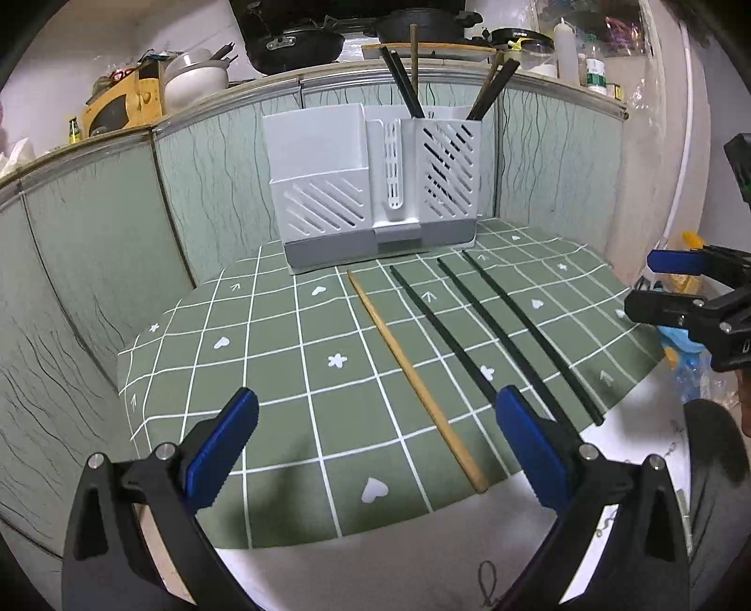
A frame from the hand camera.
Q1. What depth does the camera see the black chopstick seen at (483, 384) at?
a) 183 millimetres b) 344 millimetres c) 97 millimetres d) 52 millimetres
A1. a

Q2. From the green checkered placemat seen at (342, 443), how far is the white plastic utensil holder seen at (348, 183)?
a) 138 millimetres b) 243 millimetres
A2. b

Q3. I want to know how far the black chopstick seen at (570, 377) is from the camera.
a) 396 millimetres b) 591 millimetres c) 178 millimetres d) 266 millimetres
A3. c

